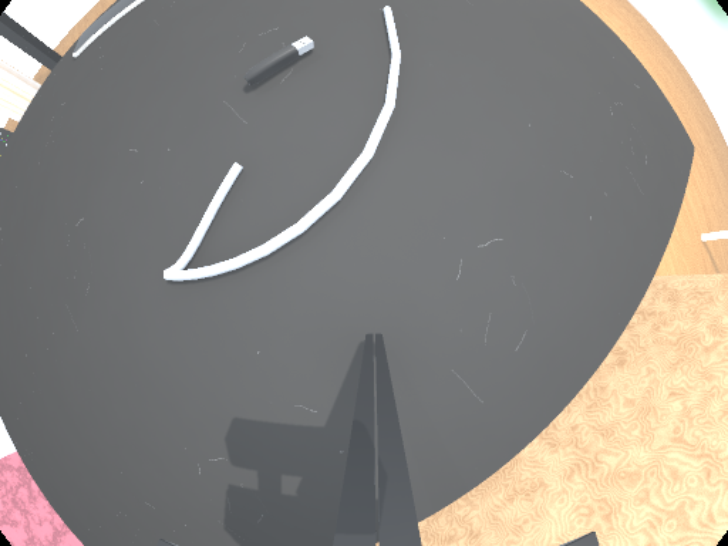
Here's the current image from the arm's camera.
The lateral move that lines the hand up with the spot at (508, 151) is three inches to the right.
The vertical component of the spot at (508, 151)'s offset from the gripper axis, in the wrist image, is three inches up.
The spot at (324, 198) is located three inches from the end effector's fingertips.
